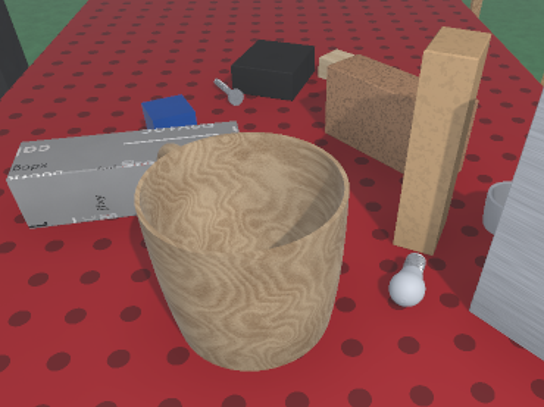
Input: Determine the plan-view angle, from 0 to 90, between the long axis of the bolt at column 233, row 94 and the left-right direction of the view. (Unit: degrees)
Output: 60
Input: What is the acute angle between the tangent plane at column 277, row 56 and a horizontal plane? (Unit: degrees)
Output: 0
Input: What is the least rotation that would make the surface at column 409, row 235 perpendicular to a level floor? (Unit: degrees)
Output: 0
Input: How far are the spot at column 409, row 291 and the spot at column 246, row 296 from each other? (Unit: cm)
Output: 10.2
